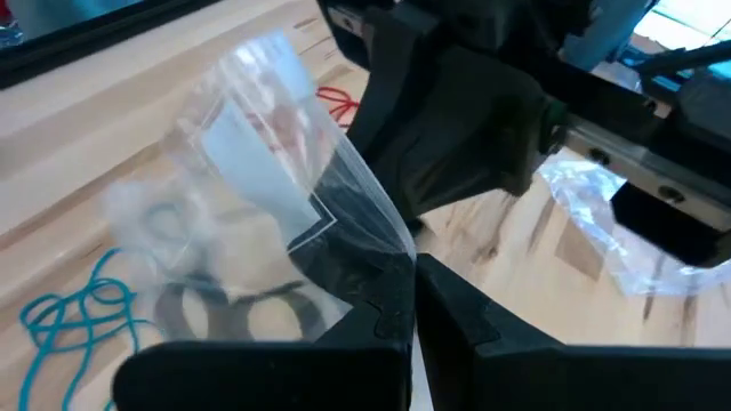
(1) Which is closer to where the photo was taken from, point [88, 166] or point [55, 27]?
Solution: point [88, 166]
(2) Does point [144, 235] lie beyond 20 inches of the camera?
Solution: no
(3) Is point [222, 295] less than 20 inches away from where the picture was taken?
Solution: yes
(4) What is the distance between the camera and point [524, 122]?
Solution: 4.2 inches
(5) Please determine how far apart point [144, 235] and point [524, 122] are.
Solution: 11.1 inches
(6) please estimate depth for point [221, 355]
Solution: 1.3 inches
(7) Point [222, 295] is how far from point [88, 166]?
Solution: 6.7 inches
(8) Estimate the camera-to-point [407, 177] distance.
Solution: 4.8 inches
